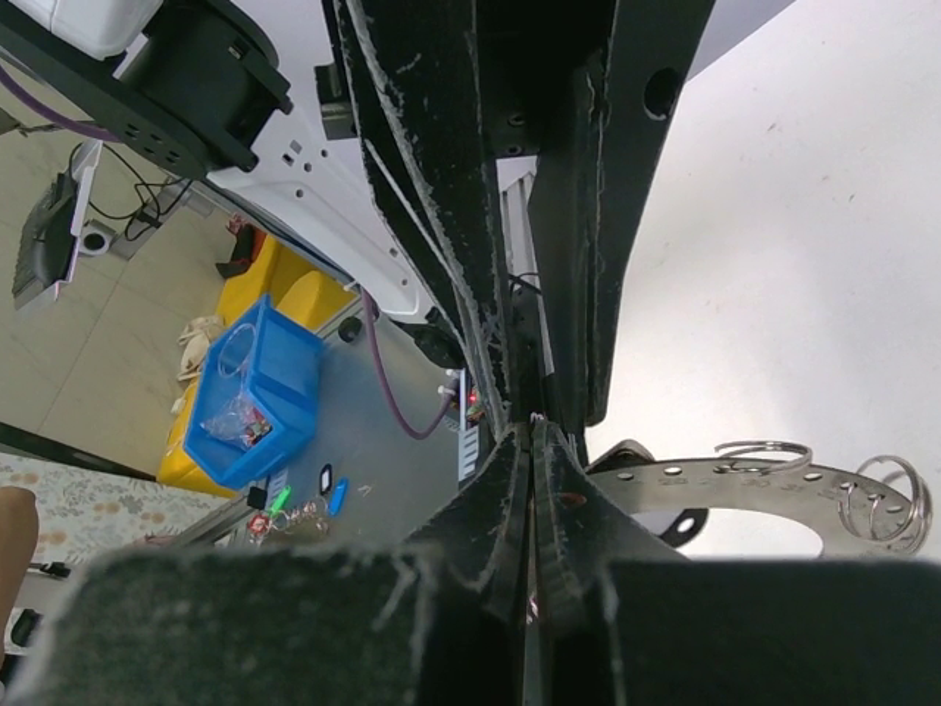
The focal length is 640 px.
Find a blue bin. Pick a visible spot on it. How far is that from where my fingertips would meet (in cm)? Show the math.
Where the fingertips would meet: at (533, 434), depth ≈ 14.9 cm
Blue bin: at (263, 361), depth ≈ 86.4 cm
Ahead = object depth − fingertip depth = 86.4 − 14.9 = 71.5 cm
Right of the fingertips ≈ -37.4 cm
Down from the fingertips ≈ -1.4 cm
Straight-line distance = √(ahead² + right² + down²) = √(71.5² + (-37.4)² + (-1.4)²) = 80.7 cm
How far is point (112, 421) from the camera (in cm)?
253.1
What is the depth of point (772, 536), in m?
0.399
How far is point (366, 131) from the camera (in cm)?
14.7
